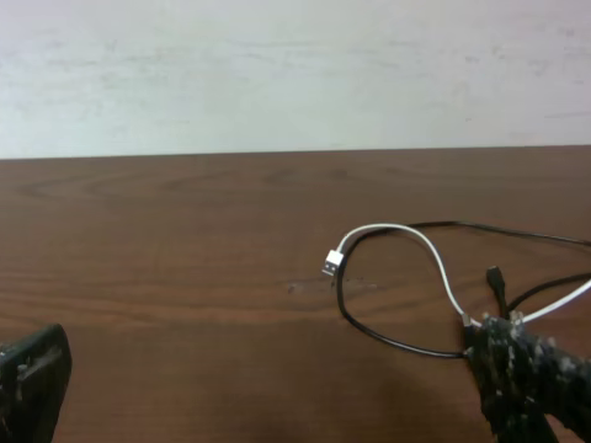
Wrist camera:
Prompt: I want to know how far the surface at (351, 144) is from the camera. Answer in a sentence.
Response: The estimated depth of the surface at (351, 144) from the camera is 61.5 centimetres.

Prompt: Could you check which is nearer to the camera, the surface at (356, 419) or the surface at (452, 214)? Answer in a sentence.
Response: Looking at the surface at (356, 419) and the surface at (452, 214), what sits nearer the lens is the surface at (356, 419).

Prompt: From the camera's point of view, is the surface at (35, 204) more than 80 centimetres away?
Response: no

Prompt: In terms of distance to the camera, which is greater: the surface at (144, 187) or the surface at (525, 91)? Answer in a sentence.
Response: Of the surface at (144, 187) and the surface at (525, 91), the one with the larger depth is the surface at (525, 91).

Prompt: What's the length of the vector from the surface at (351, 144) to the surface at (525, 91)? Answer in a sentence.
Response: The Euclidean distance from the surface at (351, 144) to the surface at (525, 91) measures 25.4 centimetres.

Prompt: Does the surface at (315, 207) sit beyond the 22 centimetres mark from the camera?
Response: yes

Prompt: Tell me how far it is between the surface at (452, 214) and the surface at (356, 419). Answer in a sentence.
Response: A straight line from the surface at (452, 214) to the surface at (356, 419) would be 28.4 centimetres long.

Prompt: What's the straight distance from the surface at (35, 204) over to the surface at (144, 187)? Answer in a sentence.
Response: A string stretched from the surface at (35, 204) to the surface at (144, 187) would measure 13.5 centimetres.

